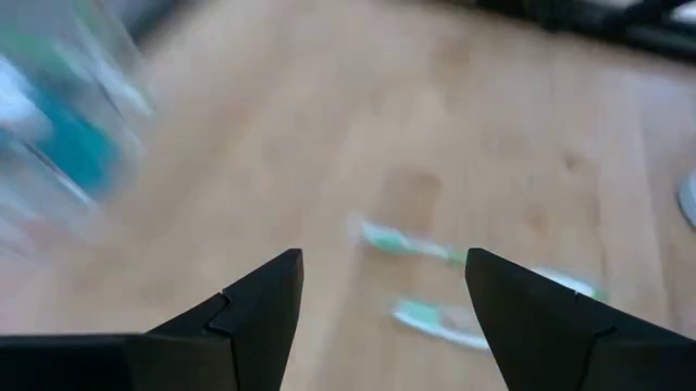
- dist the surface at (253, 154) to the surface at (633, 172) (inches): 14.0
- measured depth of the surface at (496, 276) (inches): 3.4
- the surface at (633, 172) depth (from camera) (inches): 13.0
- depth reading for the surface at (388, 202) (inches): 11.7
